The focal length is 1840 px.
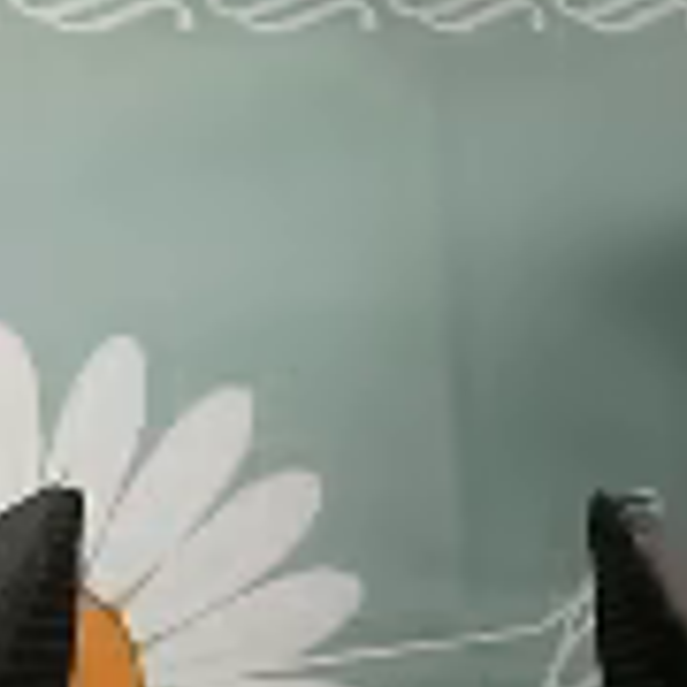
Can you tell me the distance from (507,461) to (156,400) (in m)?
0.067

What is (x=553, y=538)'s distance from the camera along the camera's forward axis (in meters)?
0.338

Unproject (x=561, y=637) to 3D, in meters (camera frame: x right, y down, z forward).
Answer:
(0.040, 0.054, 0.338)

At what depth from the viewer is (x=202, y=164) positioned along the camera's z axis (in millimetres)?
317

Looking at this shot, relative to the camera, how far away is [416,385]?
330 millimetres

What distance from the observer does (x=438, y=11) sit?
335 mm

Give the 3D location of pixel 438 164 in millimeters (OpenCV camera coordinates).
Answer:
(17, -33, 334)

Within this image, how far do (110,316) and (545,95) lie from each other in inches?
3.71

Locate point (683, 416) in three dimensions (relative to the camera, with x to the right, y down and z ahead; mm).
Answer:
(65, 14, 350)

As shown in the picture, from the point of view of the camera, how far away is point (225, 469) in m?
0.315

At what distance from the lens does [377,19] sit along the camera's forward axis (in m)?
0.331

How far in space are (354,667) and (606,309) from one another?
0.082 m

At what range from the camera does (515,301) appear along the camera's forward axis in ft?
1.110

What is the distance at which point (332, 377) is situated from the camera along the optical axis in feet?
1.062

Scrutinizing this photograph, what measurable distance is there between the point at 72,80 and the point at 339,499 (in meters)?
0.086

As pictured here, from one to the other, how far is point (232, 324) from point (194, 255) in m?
0.014

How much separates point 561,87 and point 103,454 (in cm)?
11.1

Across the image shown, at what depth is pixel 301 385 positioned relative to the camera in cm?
32.2
